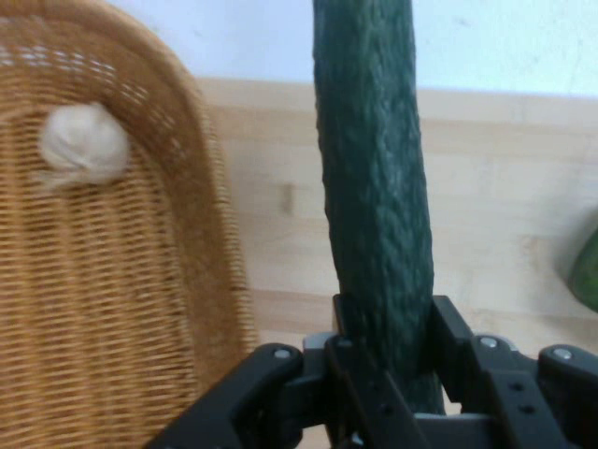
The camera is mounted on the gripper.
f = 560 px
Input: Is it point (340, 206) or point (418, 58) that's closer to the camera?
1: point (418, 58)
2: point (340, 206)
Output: 2: point (340, 206)
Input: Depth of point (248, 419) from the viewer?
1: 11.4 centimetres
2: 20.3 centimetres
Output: 1: 11.4 centimetres
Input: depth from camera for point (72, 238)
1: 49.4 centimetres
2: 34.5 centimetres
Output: 2: 34.5 centimetres
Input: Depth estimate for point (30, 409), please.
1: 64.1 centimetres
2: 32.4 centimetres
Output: 2: 32.4 centimetres
